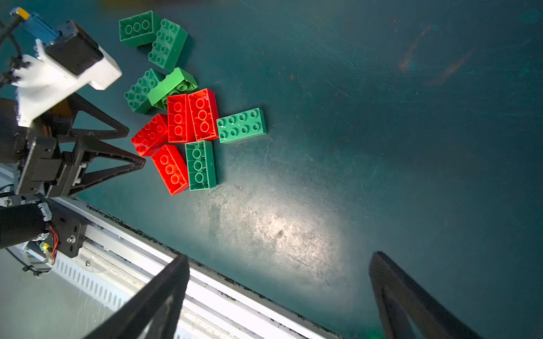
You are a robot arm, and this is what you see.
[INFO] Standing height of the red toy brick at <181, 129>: 2.3 centimetres
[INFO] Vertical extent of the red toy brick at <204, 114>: 2.2 centimetres
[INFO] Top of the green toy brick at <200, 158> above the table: 2.2 centimetres
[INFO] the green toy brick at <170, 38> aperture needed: 4.1 centimetres
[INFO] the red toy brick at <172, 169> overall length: 6.8 centimetres
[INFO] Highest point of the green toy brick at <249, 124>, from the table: 2.3 centimetres
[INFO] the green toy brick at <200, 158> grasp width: 3.8 centimetres
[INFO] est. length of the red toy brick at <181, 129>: 6.6 centimetres
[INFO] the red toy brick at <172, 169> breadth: 4.1 centimetres
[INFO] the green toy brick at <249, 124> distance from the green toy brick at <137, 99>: 18.7 centimetres
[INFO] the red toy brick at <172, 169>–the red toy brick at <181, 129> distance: 5.5 centimetres
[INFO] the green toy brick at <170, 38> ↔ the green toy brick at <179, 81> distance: 6.8 centimetres
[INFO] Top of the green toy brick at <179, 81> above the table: 3.0 centimetres
